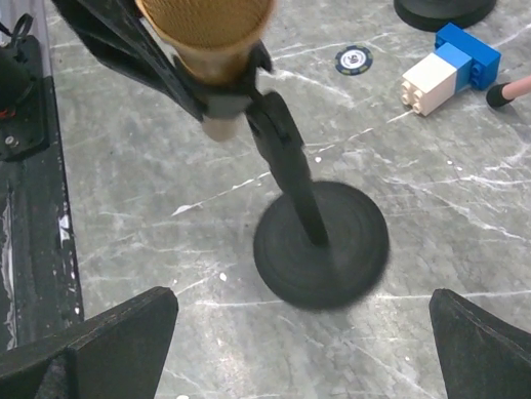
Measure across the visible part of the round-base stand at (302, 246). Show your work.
True size ≈ 11.7 cm
Opposite edges: (253, 246), (389, 246)
Apparent size = 389 − 253 = 136 px
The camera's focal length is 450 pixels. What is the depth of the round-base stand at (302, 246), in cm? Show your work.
Distance = focal length × true size / apparent size = 450 × 11.7 / 136 = 38.7 cm
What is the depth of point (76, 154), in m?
0.491
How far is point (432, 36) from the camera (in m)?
0.467
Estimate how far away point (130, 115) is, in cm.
50.1
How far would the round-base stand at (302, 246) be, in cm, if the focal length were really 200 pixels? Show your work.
Distance = focal length × true size / apparent size = 200 × 11.7 / 136 = 17.2 cm
